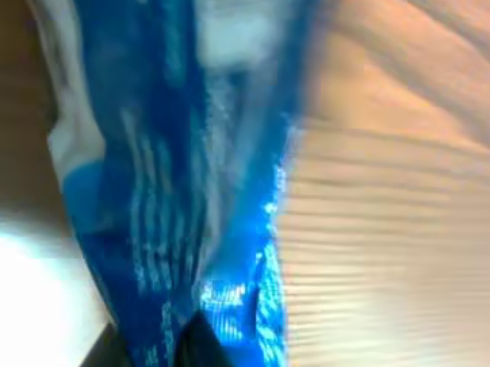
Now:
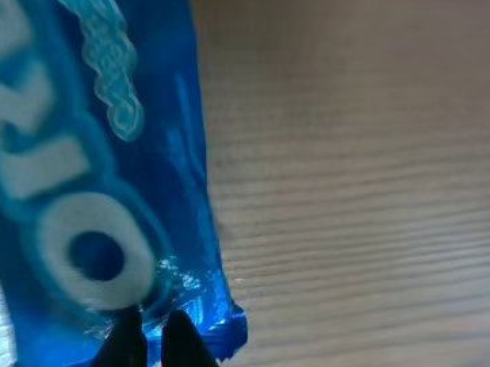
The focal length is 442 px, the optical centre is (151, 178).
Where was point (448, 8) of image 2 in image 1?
[474, 256]
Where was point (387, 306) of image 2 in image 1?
out of view
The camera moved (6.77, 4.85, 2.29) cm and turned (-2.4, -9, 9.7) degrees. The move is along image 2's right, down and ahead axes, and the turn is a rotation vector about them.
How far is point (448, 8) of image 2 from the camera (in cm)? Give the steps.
Same point in image 1: (474, 256)
Lens distortion: small
Corrected for the turn = (474, 256) rotated by (2.4, 9, -9.7) degrees = (602, 177)
Shift in y = 177 - 8 = 169 px
Pixels from centre = 177 - 178 = -1 px
Depth = (focal length * move down - pixels from centre * move ahead) / shift = (442 * 4.85 - (-1) * 2.29) / 169 = (2143.7 - (-2.29)) / 169 = 2145.99 / 169 = 12.7 cm
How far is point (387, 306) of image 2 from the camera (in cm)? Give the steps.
Same point in image 1: out of view, so can't triangulate
Depth by eye ≈ 17.1 cm
